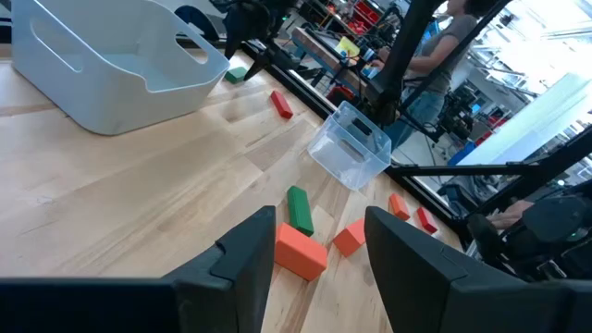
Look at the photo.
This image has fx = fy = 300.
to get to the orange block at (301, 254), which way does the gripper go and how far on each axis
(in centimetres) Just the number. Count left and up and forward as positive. [0.8, -13.1, 16.2]
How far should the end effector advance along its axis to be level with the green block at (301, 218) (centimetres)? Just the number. 23.2
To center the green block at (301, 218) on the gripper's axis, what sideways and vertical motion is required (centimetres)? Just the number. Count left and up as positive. [0.7, -12.9]
